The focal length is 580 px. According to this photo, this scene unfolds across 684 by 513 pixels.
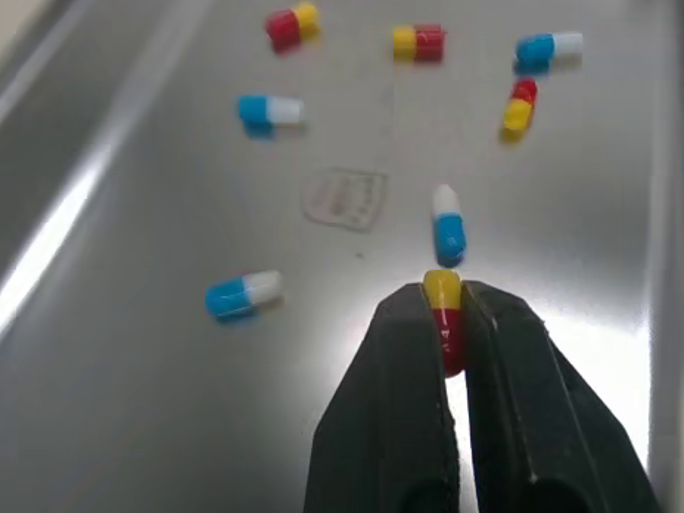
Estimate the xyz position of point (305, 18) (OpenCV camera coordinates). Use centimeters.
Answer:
(-1.2, -7.9, 19.4)

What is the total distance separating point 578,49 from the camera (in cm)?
17.8

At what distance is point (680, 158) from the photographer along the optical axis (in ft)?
0.487

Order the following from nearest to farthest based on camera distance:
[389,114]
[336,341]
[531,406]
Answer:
1. [531,406]
2. [336,341]
3. [389,114]

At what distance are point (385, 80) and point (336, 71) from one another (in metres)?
0.016

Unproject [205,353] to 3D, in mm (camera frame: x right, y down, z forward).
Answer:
(-32, 23, 142)

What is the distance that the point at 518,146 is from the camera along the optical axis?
164 millimetres

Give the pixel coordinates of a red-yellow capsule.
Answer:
[442, 308]

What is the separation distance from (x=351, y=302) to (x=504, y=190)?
2.08 inches

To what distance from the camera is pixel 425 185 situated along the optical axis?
161mm

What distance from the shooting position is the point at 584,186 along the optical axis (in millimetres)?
155

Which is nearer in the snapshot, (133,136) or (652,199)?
(652,199)

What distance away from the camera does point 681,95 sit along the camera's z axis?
15.8 centimetres

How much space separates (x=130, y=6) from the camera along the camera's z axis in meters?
0.198

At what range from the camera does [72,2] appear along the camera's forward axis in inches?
7.20

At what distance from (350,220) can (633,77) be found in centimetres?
10.0

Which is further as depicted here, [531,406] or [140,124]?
[140,124]

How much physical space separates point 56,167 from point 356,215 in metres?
0.087
